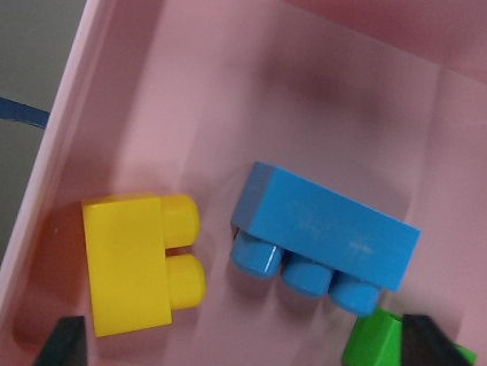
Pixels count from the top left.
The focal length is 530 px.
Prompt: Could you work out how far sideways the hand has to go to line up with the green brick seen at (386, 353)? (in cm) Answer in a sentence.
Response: Measured sideways from the fingers, the position of the green brick seen at (386, 353) is 8.6 cm right.

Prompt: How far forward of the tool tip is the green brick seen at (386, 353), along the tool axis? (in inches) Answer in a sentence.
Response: The along-axis distance from the fingertips to the green brick seen at (386, 353) works out to 4.9 in.

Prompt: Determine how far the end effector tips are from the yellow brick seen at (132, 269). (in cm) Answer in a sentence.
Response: The distance from the fingertips to the yellow brick seen at (132, 269) is 10.8 cm.

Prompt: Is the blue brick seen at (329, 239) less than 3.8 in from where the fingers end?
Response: no

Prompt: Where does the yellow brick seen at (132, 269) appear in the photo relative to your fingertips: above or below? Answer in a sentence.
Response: The yellow brick seen at (132, 269) appears above the fingertips in the photo.

